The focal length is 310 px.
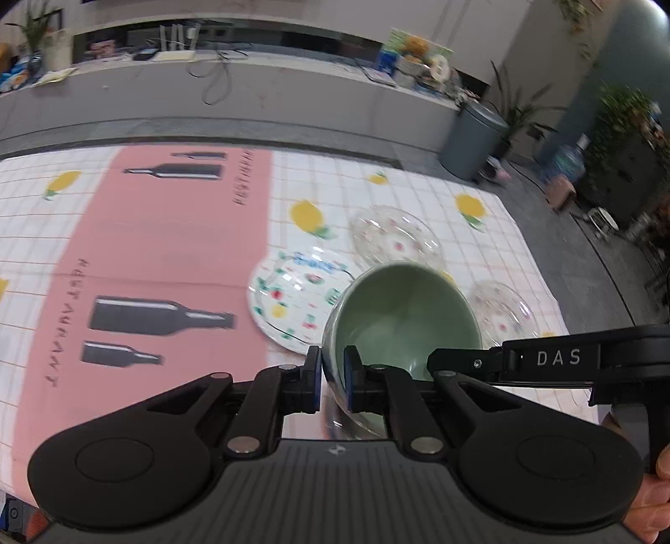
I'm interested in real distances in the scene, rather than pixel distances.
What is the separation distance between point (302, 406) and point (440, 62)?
6.214 feet

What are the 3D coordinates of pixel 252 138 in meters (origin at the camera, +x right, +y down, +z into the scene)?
(-0.382, -0.645, 1.291)

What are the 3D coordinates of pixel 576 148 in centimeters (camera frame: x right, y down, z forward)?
(193.9, -106.2, 179.6)

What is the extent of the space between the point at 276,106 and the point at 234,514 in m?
1.611

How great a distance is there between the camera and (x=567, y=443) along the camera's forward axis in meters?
0.048

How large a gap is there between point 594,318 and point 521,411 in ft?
5.817

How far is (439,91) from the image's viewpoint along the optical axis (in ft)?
4.825

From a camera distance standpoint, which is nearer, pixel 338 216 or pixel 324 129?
pixel 338 216

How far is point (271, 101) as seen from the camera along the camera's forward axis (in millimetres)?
1323

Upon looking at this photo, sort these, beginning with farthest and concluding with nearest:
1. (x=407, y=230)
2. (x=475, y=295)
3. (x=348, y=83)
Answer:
1. (x=348, y=83)
2. (x=407, y=230)
3. (x=475, y=295)

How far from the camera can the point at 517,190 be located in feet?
5.786

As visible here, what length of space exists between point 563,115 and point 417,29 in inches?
55.04

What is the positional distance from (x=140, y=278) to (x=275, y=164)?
30.7cm

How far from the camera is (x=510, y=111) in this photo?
1520 millimetres

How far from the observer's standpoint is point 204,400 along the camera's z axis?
0.251 ft

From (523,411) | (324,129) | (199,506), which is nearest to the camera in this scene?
(199,506)

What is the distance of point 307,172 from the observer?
52.4 cm

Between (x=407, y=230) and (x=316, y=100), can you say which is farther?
(x=316, y=100)

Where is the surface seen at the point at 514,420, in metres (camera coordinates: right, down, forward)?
(0.043, 0.034, 0.061)

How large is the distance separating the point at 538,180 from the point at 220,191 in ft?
8.210

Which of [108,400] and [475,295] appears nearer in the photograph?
[108,400]

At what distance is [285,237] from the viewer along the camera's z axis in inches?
16.68

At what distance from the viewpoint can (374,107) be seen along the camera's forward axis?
1.426m
